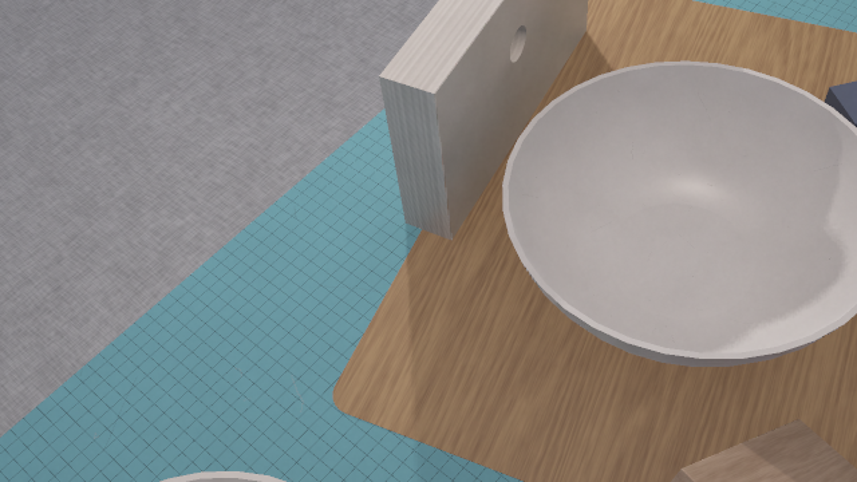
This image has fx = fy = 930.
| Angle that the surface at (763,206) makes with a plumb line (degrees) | 54 |
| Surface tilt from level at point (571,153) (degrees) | 54 |
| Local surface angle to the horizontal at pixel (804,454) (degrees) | 39 |
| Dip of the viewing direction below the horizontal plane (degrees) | 52 |
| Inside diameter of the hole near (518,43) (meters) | 0.021 |
